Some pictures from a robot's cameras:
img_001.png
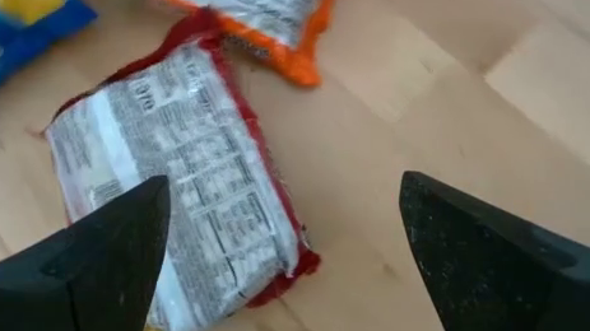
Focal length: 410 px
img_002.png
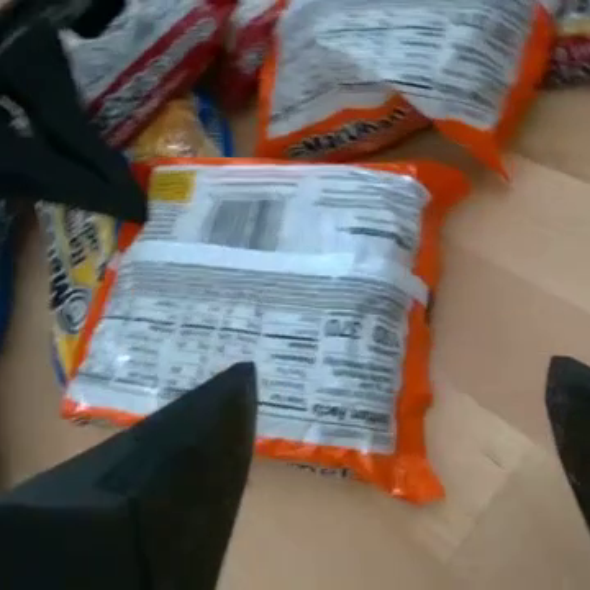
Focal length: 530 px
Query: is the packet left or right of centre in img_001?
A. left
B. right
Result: A
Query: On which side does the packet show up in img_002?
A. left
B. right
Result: B
